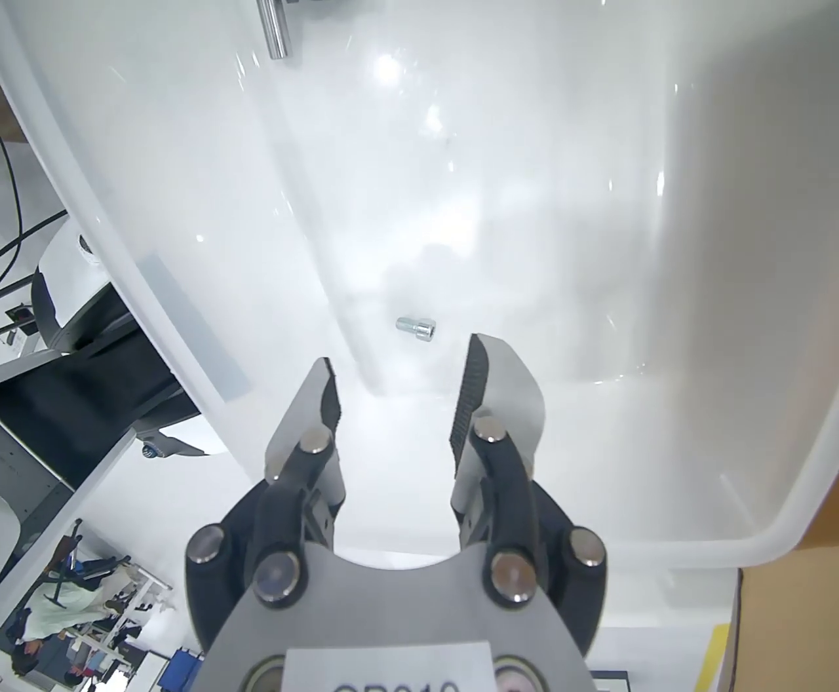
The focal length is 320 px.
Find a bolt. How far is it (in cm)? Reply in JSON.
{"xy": [417, 326], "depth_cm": 19.3}
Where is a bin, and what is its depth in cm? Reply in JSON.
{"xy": [721, 328], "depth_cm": 15.3}
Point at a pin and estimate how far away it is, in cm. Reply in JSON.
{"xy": [273, 27], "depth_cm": 12.0}
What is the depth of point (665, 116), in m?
0.115
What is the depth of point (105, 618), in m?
2.489
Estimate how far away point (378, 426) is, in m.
0.242
